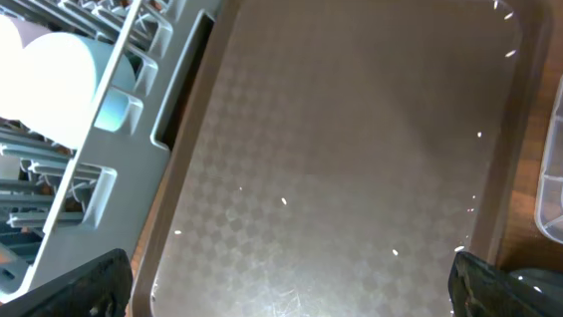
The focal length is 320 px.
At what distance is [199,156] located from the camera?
34.5cm

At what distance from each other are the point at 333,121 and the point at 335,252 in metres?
0.119

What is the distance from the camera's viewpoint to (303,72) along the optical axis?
12.66 inches

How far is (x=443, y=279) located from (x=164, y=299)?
0.871 ft

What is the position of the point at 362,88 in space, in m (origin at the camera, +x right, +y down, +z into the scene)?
(0.075, -0.065, 0.298)

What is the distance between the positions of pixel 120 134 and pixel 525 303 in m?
0.314

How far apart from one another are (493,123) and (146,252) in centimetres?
35.0

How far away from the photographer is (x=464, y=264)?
0.087 metres

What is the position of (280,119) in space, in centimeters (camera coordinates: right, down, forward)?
(-0.1, -3.9, 32.1)

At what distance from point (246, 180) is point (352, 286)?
137mm

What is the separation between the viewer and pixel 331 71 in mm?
311

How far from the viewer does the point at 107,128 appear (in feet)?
0.970

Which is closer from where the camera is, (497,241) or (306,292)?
(497,241)

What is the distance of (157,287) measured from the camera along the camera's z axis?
337 mm

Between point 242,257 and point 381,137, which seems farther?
point 242,257

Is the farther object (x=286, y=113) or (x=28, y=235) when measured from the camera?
(x=28, y=235)

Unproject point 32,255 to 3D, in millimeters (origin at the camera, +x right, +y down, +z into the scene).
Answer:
(-267, 104, 346)

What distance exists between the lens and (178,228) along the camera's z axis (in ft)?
1.114

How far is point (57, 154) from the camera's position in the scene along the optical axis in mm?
377

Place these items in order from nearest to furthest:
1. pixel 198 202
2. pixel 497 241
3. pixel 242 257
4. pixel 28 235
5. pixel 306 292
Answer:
pixel 497 241 < pixel 306 292 < pixel 242 257 < pixel 198 202 < pixel 28 235

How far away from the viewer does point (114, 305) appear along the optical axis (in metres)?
0.088

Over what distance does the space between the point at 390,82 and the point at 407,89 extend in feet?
0.053

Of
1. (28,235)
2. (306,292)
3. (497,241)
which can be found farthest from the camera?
(28,235)
